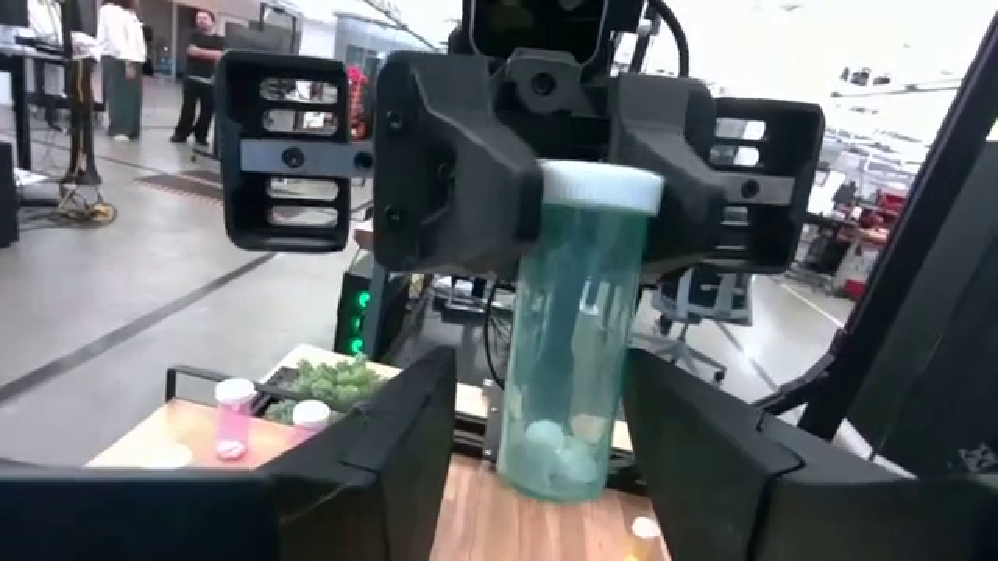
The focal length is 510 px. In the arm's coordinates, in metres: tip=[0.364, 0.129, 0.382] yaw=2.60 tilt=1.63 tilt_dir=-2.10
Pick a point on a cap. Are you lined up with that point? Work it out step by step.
Cap: at (602, 187)
Going straight down, the gripper lands at: (548, 372)
Gap right in the image ≈ 0.000 m
Gap up in the image ≈ -0.002 m
Image right, in the arm's axes = (cos(yaw), sin(yaw)) = (cos(2.60), sin(2.60)) = (-0.857, 0.516)
Image up, in the arm's axes = (-sin(yaw), cos(yaw)) = (-0.516, -0.857)
Move = gap right · image right + gap up · image up = 0.000 · (-0.857, 0.516) + (-0.002) · (-0.516, -0.857) = (0.001, 0.002) m
Target = tip + move = (0.364, 0.129) + (0.001, 0.002) = (0.365, 0.131) m
Length of the move = √(0.001² + 0.002²) = 0.002 m
Lined up (within 0.02 m)? 0.002 < 0.02, so yes
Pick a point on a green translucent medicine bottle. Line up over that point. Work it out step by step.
Green translucent medicine bottle: at (569, 334)
Going straight down, the gripper lands at: (548, 372)
Gap right in the image ≈ 0.001 m
Gap up in the image ≈ -0.007 m (measured parallel to the ground, though from here the point appears above the landing spot)
Image right, in the arm's axes = (cos(yaw), sin(yaw)) = (cos(2.60), sin(2.60)) = (-0.857, 0.516)
Image up, in the arm's axes = (-sin(yaw), cos(yaw)) = (-0.516, -0.857)
Move = gap right · image right + gap up · image up = 0.001 · (-0.857, 0.516) + (-0.007) · (-0.516, -0.857) = (0.003, 0.007) m
Target = tip + move = (0.364, 0.129) + (0.003, 0.007) = (0.367, 0.136) m
Length of the move = √(0.003² + 0.007²) = 0.008 m
Lined up to begin with (within 0.02 m)? 0.008 < 0.02, so yes
